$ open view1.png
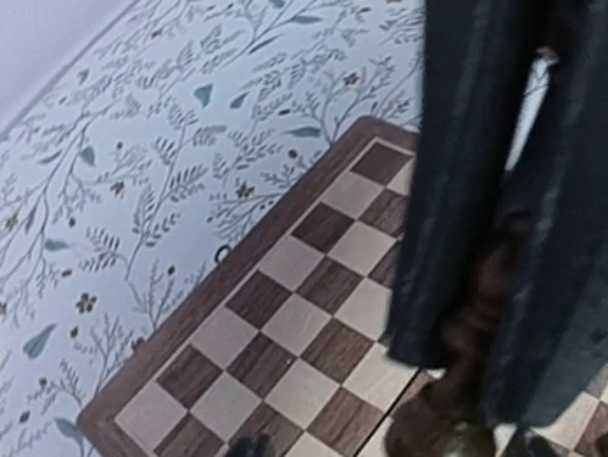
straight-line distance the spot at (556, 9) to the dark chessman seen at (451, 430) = 6.1 cm
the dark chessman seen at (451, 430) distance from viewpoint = 7.8 cm
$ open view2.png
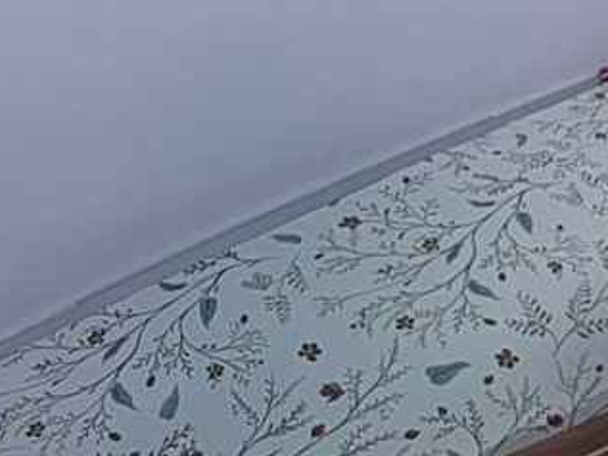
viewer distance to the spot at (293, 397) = 43.9 cm
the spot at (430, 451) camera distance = 39.5 cm
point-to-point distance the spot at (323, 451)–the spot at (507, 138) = 39.6 cm
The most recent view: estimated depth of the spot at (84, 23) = 43.8 cm
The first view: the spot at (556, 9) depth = 7.3 cm
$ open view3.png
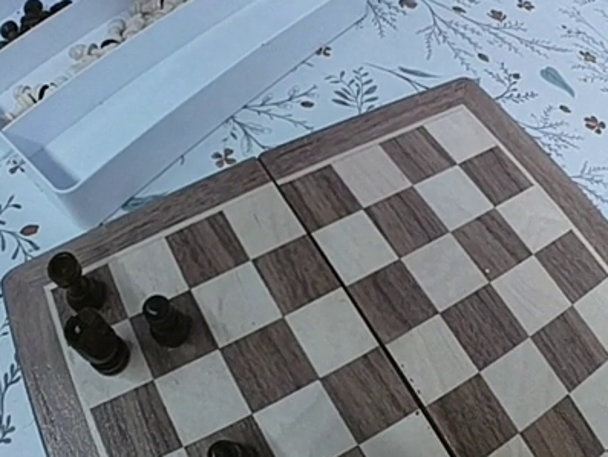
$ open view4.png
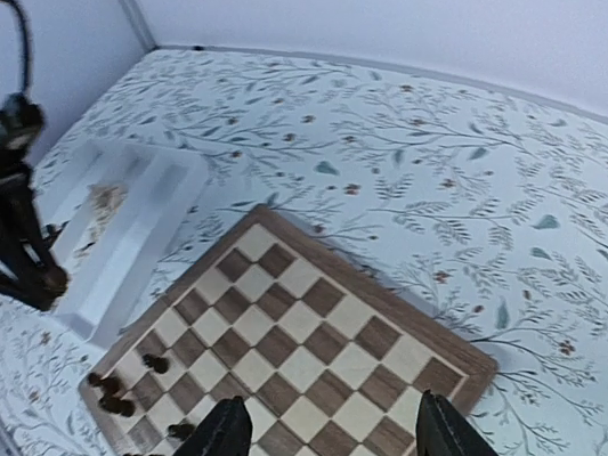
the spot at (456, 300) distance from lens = 33.2 cm
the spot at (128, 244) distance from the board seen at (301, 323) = 26.3 cm
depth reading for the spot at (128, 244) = 45.9 cm
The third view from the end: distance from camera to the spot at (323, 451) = 40.5 cm
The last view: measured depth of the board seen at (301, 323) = 32.8 cm
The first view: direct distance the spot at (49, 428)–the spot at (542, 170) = 37.5 cm
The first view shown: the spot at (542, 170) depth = 6.3 cm
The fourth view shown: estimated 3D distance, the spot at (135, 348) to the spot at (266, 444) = 16.3 cm
